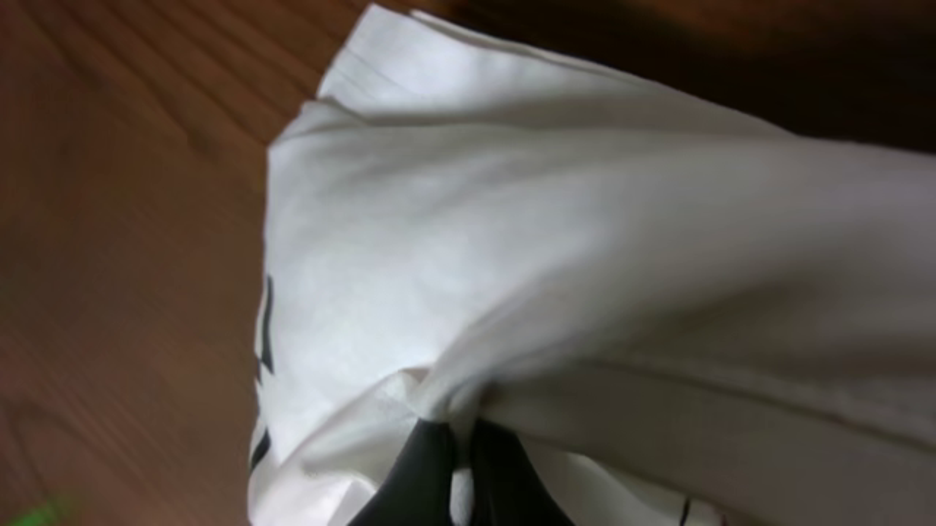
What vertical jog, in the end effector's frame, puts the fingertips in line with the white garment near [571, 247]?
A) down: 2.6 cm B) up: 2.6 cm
B
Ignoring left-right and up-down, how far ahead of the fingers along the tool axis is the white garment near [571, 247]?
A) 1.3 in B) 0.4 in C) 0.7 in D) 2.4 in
A
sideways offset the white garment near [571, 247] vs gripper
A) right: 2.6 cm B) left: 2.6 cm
A
